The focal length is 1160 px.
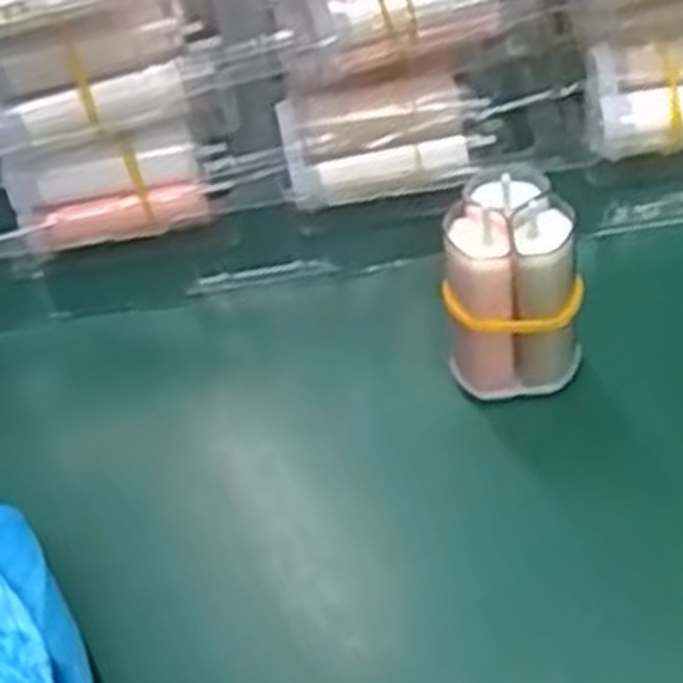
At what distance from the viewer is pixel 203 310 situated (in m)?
0.391

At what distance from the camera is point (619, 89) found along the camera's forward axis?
1.241 ft

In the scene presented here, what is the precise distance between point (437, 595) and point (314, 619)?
35 mm

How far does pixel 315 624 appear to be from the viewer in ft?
1.047

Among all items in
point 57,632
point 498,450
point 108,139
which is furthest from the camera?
point 108,139

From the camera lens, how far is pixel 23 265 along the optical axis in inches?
16.12

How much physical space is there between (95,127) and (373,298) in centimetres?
10.3

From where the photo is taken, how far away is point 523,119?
0.385m

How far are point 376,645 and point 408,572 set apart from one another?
0.023 m

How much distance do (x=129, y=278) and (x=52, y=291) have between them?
2.7 centimetres

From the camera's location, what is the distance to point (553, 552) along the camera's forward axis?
1.041ft

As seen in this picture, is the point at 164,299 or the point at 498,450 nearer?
the point at 498,450

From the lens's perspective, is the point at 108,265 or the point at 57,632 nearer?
the point at 57,632

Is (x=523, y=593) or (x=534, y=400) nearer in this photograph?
(x=523, y=593)

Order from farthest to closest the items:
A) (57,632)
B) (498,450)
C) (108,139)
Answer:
(108,139) → (498,450) → (57,632)

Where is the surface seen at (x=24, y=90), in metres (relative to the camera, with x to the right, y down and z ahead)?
(-0.096, -0.076, 0.380)

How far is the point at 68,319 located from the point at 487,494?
15.7cm

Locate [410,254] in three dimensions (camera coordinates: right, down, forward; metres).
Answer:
(0.024, -0.029, 0.394)

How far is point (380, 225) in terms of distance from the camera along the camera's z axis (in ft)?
1.315

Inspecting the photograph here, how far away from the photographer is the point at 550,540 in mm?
320

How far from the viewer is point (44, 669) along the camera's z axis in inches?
10.87

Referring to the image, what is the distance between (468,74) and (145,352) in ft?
0.463

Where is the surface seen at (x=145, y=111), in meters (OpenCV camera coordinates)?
(-0.062, -0.072, 0.390)
